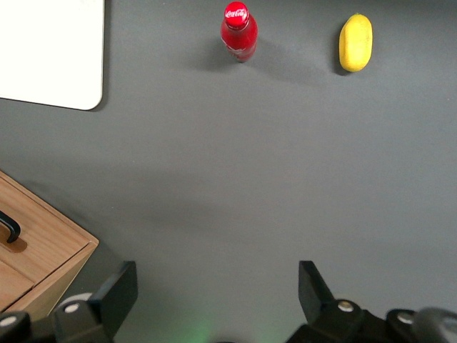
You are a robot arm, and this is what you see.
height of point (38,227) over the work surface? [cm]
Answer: 7.2
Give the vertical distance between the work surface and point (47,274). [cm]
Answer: 14.4
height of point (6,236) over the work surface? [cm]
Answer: 12.8
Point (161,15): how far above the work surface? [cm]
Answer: 0.0
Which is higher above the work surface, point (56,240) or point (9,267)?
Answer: point (9,267)
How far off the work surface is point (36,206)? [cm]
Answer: 2.7
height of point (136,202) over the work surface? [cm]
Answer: 0.0
